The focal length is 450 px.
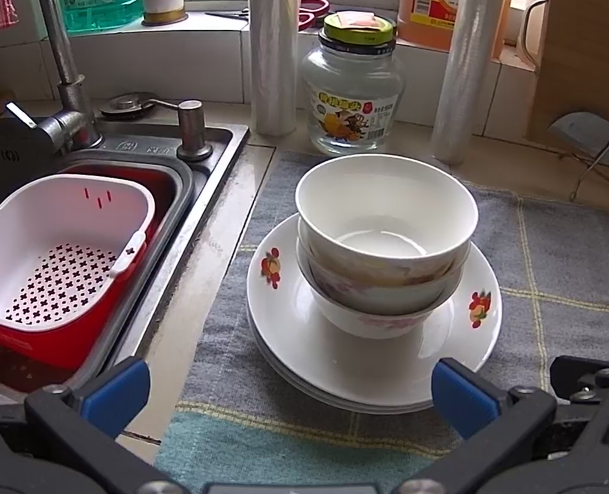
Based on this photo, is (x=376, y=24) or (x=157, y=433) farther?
(x=376, y=24)

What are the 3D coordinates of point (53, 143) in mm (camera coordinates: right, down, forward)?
(-287, -121, 446)

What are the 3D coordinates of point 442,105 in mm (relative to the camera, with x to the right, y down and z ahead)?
(155, -158, 467)

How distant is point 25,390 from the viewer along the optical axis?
0.963 feet

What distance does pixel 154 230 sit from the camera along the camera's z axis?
1.361 ft

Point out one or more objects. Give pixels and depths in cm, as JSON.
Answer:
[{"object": "top bowl", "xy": [386, 214], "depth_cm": 30.1}]

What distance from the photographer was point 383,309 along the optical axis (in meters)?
0.249

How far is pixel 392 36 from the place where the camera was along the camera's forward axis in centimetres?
42.1

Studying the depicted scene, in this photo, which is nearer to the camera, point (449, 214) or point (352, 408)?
point (352, 408)

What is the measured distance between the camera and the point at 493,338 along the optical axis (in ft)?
0.885

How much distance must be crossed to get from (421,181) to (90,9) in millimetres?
550

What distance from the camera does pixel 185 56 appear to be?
0.547 m

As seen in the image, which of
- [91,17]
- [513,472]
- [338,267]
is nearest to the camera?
[513,472]

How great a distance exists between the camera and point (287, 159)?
0.483 metres

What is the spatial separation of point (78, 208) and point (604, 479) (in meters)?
0.513

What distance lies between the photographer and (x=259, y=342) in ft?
0.899

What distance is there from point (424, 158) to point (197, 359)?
349mm

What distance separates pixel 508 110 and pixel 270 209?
34.4 centimetres
